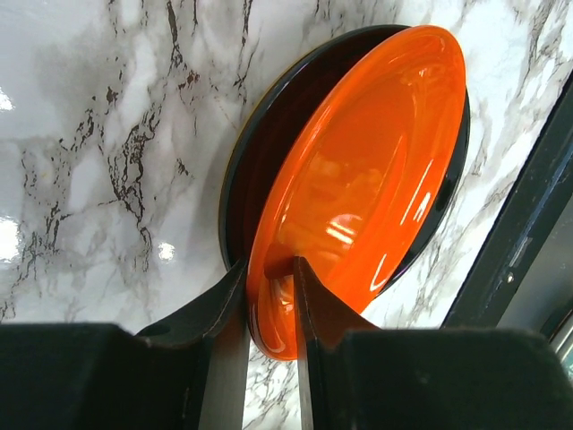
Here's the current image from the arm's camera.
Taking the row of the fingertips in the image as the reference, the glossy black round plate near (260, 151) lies above it.
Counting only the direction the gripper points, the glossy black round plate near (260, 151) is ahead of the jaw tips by 32 mm.
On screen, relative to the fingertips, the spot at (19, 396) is lower.
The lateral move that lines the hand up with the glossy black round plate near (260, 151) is 5 mm to the left.
